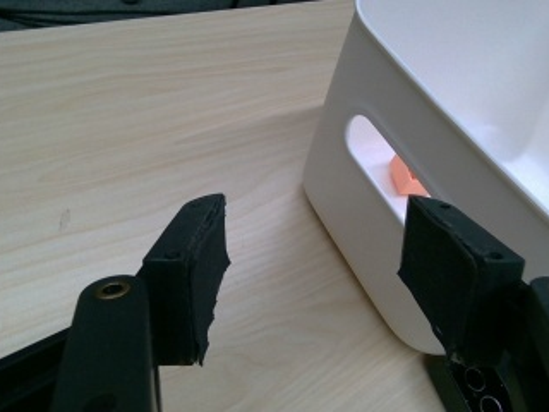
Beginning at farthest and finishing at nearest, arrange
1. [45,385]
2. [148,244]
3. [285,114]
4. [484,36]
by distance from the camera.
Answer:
[285,114], [484,36], [148,244], [45,385]

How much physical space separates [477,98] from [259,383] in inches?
12.14

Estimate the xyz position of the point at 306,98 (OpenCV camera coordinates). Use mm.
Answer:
(31, -104, 362)

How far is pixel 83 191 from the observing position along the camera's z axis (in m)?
0.264

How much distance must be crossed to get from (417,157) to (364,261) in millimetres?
90

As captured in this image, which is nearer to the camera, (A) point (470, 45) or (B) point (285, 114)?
(A) point (470, 45)

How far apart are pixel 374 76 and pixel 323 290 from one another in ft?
0.470

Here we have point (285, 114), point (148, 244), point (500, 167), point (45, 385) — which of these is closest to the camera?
point (45, 385)

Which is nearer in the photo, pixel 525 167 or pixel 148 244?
pixel 148 244

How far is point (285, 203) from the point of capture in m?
0.288

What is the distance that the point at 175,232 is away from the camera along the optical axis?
8.4 cm

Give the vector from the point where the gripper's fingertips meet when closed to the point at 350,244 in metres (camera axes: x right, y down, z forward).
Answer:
(0.037, 0.018, 0.128)

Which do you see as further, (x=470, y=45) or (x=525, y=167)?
(x=525, y=167)

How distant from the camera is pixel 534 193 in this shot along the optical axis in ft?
1.105

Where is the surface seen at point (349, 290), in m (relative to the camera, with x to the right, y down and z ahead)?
(0.052, 0.059, 0.256)

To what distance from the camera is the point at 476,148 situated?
0.442 ft

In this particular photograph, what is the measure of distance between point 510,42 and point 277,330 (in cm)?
28.9

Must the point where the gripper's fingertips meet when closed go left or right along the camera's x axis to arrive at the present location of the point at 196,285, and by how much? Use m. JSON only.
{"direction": "left", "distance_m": 0.029}

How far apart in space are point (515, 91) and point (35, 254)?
1.319 feet

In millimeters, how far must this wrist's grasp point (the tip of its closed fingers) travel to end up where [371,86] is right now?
99

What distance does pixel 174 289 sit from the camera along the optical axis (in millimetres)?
74

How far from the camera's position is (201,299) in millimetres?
82

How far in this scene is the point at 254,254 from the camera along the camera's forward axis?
10.18 inches

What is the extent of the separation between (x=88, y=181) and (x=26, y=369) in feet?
0.749

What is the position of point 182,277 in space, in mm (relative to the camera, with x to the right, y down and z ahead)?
(-18, 14, 74)

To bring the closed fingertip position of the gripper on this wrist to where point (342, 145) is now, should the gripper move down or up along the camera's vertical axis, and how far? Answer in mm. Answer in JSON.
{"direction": "up", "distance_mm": 43}

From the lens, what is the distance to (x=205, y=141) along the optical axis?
30.9cm
